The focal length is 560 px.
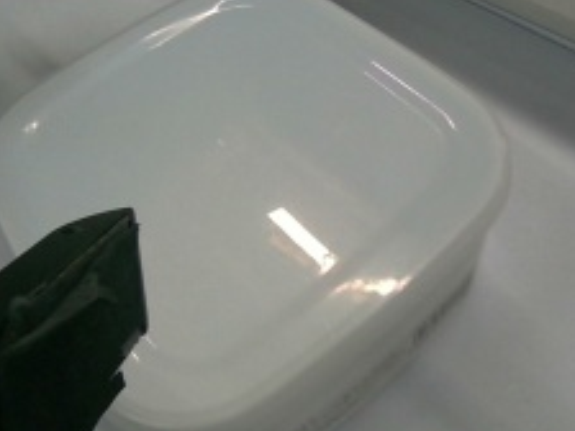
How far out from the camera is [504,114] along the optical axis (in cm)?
21.3

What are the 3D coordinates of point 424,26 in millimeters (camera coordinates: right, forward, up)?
(64, 249, 87)

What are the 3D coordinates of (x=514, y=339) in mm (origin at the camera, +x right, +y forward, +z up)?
(70, 167, -39)

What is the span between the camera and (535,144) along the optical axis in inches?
7.97

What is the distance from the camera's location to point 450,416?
16.0cm

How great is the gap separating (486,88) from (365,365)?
0.414 ft

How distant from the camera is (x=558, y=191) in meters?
0.190

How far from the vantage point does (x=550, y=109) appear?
21.0cm

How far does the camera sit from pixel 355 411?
16.7 centimetres

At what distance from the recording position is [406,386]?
0.549 ft

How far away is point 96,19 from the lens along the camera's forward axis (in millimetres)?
301

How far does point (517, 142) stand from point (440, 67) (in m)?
0.051

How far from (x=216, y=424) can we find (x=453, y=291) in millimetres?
94

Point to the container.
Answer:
(247, 191)
